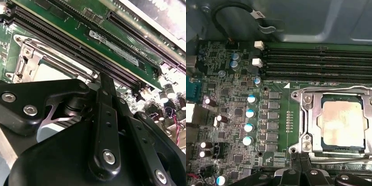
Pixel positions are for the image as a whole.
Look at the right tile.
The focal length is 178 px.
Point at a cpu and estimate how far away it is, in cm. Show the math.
Pixel: (343, 124)
Edge pixels: (317, 122), (363, 124)
Apparent span = √((363 - 317)² + (124 - 122)²) = 46 px
Physical span ≈ 4.4 cm
Depth = focal length × physical span / apparent span = 178 × 4.4 / 46 = 17.0 cm
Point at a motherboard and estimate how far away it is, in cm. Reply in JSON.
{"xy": [280, 115], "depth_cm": 18.2}
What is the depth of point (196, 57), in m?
0.174
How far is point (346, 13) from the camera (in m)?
0.159
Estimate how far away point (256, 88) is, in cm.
19.0
